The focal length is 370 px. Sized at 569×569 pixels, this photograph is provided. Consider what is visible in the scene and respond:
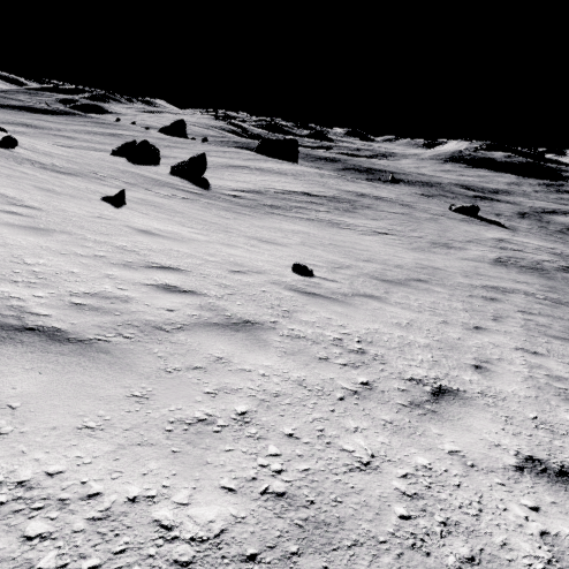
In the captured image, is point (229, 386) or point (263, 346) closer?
point (229, 386)

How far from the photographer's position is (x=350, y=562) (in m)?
1.53

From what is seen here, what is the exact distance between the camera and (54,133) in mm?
74581

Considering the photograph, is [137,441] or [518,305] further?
[518,305]

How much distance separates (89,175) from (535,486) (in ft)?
62.8

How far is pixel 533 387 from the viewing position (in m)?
4.33

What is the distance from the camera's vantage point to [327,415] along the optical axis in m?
2.65

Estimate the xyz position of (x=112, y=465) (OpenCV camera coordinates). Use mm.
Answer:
(-776, 825, 1744)

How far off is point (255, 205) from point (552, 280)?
52.2 ft

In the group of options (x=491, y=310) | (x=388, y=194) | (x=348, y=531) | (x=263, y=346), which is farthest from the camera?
(x=388, y=194)

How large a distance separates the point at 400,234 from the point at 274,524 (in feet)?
69.9

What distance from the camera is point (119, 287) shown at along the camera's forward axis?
13.9 ft

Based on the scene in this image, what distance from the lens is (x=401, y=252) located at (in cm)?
1590

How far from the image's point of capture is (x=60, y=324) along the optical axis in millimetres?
3027

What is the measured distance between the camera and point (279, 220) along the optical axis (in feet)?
59.4

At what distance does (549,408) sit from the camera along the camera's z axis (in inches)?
149

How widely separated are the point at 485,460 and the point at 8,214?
7611 millimetres

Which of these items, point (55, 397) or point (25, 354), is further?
point (25, 354)

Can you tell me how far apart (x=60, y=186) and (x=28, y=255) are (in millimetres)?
8680

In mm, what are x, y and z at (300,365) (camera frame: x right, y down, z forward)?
(152, 738, 3358)

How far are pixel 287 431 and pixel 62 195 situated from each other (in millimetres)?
10409

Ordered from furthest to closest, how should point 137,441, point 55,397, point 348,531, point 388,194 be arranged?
point 388,194, point 55,397, point 137,441, point 348,531

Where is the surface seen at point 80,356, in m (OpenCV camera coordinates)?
(-1.38, 0.49, 2.62)
